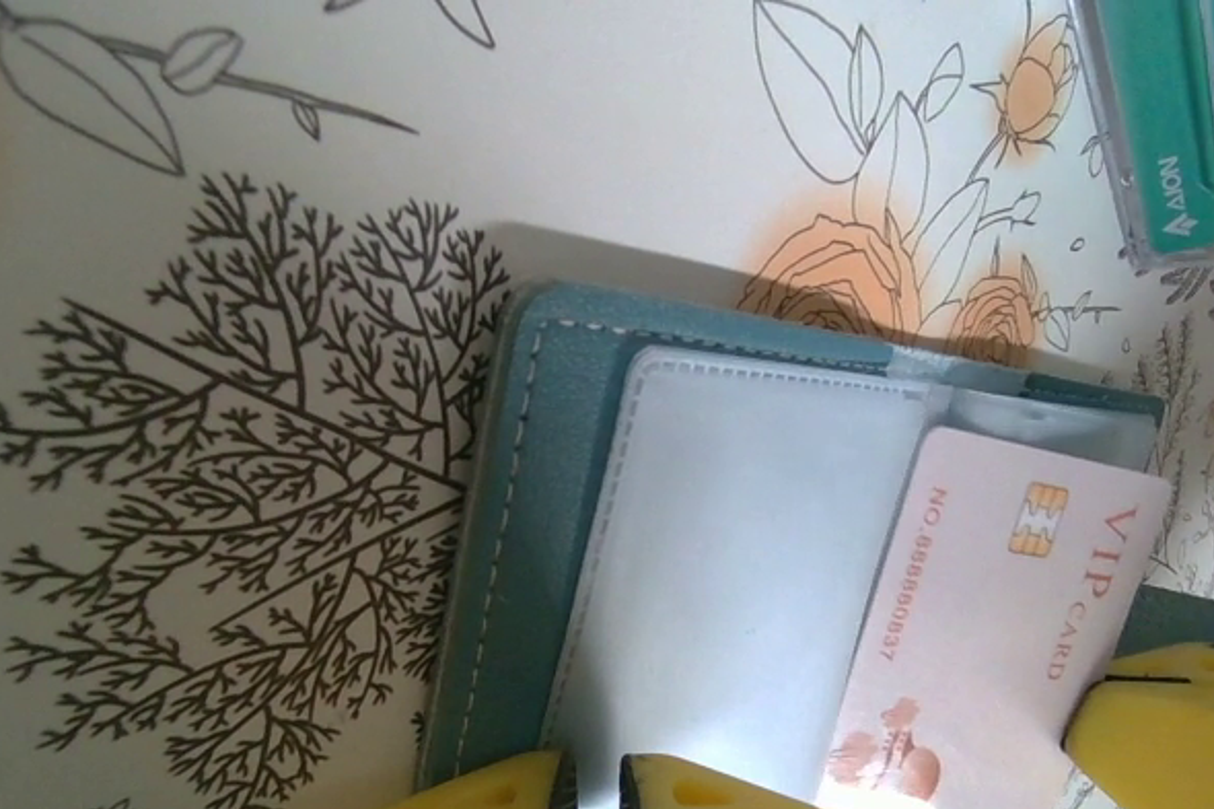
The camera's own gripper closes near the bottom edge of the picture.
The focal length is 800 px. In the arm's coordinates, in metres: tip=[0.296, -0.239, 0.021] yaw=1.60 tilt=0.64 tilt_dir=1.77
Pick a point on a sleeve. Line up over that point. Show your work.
Sleeve: at (739, 536)
Where the gripper would land: (589, 782)
Error right in the picture ≈ 0.021 m
Error up in the picture ≈ 0.027 m
Picture right, in the arm's axes = (cos(yaw), sin(yaw)) = (cos(1.60), sin(1.60)) = (-0.029, 1.000)
Picture up, in the arm's axes = (-sin(yaw), cos(yaw)) = (-1.000, -0.029)
Move = error right × picture right + error up × picture up = 0.021 × (-0.029, 1.000) + 0.027 × (-1.000, -0.029) = (-0.028, 0.020) m
New position = tip + move = (0.296, -0.239) + (-0.028, 0.020) = (0.268, -0.219) m
Distance to move = √((-0.028)² + 0.020²) = 0.034 m
Already lined up (within 0.02 m)? 0.034 ≥ 0.02, so no
